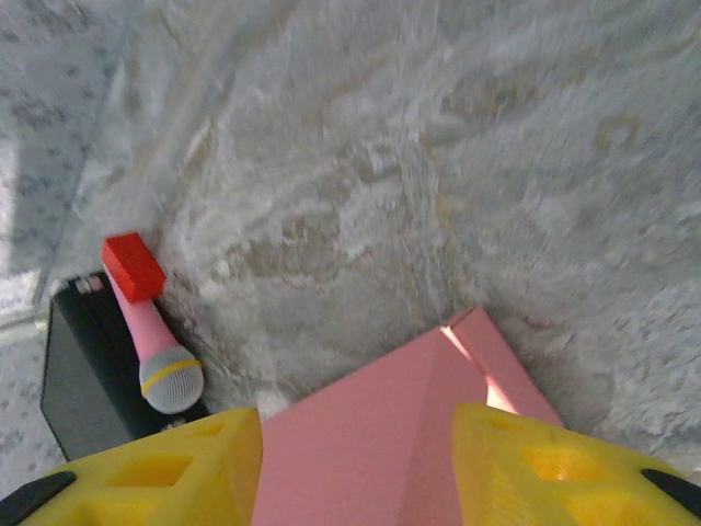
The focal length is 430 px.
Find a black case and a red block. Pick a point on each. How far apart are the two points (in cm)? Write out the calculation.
Black case: at (95, 411), depth ≈ 41.1 cm
Red block: at (135, 269), depth ≈ 38.2 cm
Offset in the image plane ≈ 14.9 cm
Depth offset = 41.1 − 38.2 = 2.9 cm
Total distance = √(offset in the image plane² + depth offset²) = √(14.9² + 2.9²) = 15.2 cm
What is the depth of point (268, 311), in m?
0.306
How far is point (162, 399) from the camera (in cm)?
35.8
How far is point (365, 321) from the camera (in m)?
0.250
